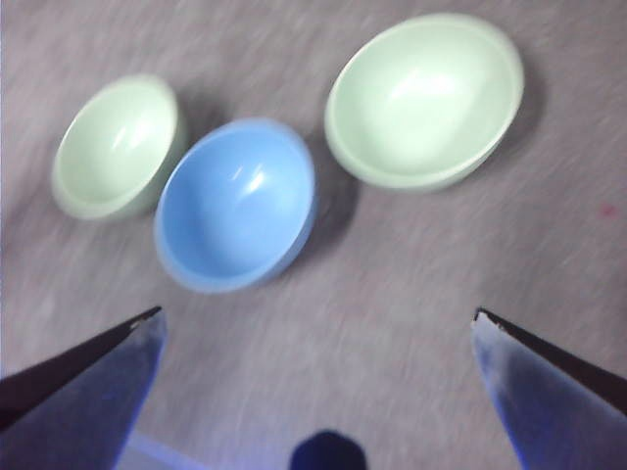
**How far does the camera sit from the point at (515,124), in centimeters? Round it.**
35 cm

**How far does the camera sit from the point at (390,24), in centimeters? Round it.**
42 cm

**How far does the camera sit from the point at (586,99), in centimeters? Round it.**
34 cm

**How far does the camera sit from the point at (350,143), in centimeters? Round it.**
35 cm

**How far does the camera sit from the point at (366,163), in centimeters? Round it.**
34 cm

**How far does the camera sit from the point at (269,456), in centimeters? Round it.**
32 cm

